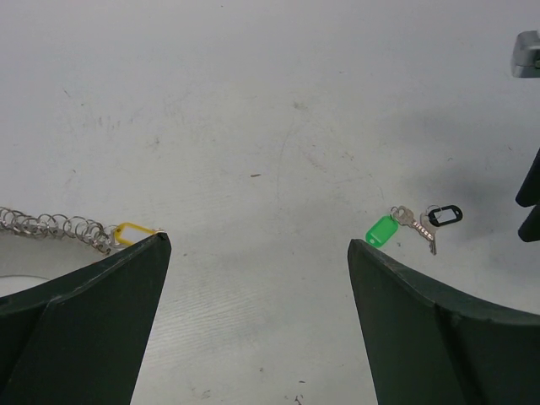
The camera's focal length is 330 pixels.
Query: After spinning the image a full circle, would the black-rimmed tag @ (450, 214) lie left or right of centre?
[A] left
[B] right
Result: [B] right
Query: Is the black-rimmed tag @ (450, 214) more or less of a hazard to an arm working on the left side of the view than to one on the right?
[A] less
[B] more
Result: [A] less
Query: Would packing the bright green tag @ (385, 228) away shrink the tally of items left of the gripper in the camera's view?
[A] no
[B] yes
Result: [A] no
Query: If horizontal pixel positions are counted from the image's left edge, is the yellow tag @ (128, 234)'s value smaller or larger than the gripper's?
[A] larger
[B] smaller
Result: [B] smaller
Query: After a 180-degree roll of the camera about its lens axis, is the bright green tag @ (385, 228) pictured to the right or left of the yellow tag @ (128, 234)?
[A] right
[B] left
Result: [B] left
